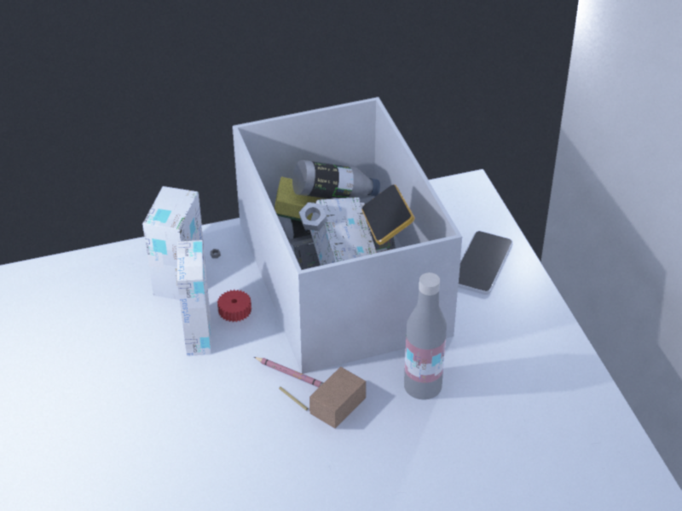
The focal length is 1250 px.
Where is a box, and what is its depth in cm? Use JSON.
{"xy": [338, 397], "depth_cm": 190.0}
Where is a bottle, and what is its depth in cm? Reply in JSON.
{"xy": [332, 180], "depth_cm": 210.0}
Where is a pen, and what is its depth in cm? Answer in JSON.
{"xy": [289, 371], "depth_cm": 198.0}
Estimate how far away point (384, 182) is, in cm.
222.3
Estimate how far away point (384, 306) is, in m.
1.95
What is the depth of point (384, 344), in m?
2.01
